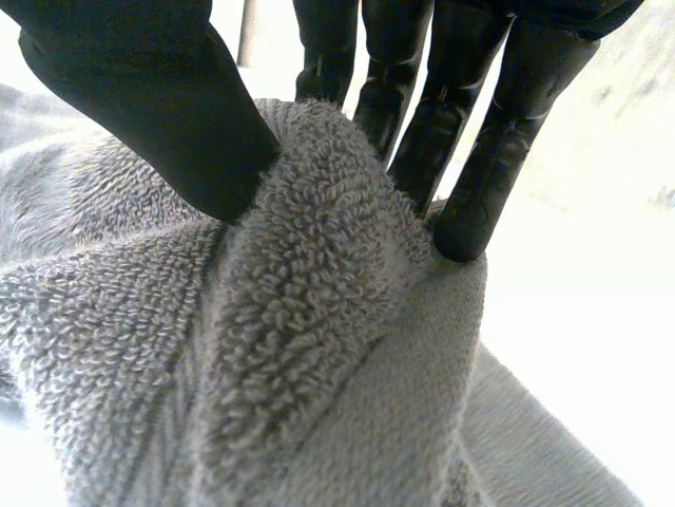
Question: how far away is point 548,149 from the camera in this shot
Answer: 21.1in.

Question: Estimate the distance that separates point 578,98 and point 668,297.
Answer: 9.8in.

Question: Need depth of point 536,213 from the camera.
Answer: 20.6in.

Question: Distance of point 667,131 from the lens?
Answer: 17.9in.

Question: I need to know which of point 578,98 and point 512,268 is farther from the camera.
Answer: Point 578,98.

Question: How far is it from point 512,268 over to point 667,131?
Answer: 9.6in.

Question: In three-dimensional space, how far apart are point 536,213 and point 578,79?
Answer: 6.5in.

